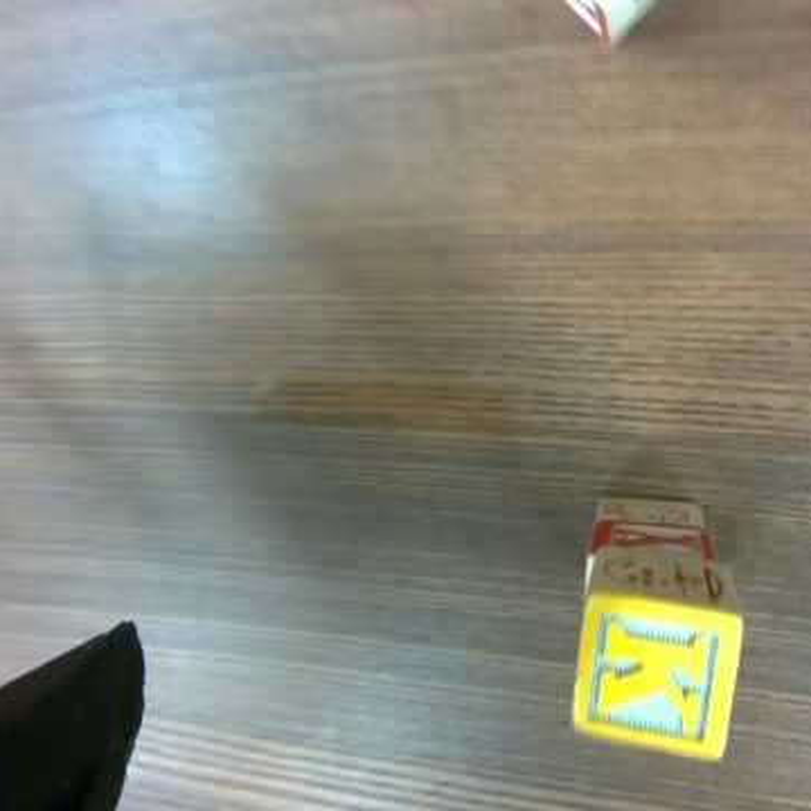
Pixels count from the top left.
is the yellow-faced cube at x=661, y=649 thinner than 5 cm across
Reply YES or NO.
YES.
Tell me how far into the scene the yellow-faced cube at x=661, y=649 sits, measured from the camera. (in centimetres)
14 cm or so.
